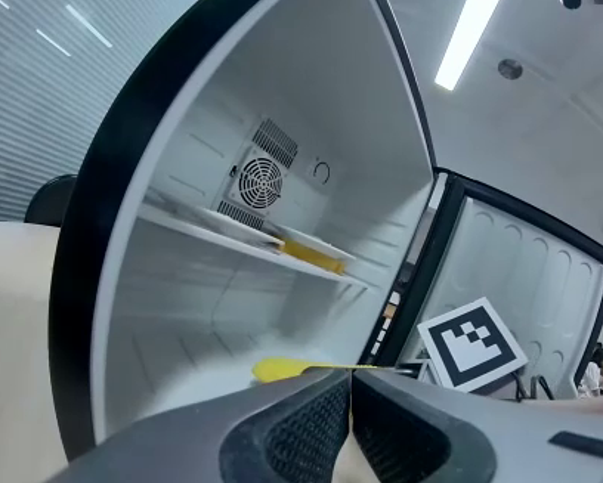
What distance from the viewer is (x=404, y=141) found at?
0.974 feet

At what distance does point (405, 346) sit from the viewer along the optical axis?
31.4 cm

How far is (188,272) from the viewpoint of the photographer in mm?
323

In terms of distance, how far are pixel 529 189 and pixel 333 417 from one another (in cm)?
349.2

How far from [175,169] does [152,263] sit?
126mm

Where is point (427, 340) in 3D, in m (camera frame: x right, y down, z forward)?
(0.097, 0.078, 0.146)

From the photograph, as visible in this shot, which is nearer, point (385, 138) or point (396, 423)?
point (396, 423)

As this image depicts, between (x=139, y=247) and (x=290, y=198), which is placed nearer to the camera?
(x=139, y=247)

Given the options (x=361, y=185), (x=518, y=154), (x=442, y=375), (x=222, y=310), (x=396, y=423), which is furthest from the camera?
(x=518, y=154)

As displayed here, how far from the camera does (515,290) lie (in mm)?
264

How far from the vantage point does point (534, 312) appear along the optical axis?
0.241 metres

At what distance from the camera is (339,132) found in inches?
14.21

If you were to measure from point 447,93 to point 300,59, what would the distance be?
3.083 metres

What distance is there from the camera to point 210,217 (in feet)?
0.541

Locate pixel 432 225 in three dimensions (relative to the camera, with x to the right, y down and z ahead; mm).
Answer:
(219, -30, 336)

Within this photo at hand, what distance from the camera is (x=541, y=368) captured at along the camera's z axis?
21.0 centimetres

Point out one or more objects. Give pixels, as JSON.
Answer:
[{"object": "corn", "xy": [293, 370]}]

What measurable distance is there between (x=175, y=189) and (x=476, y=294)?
0.475 m
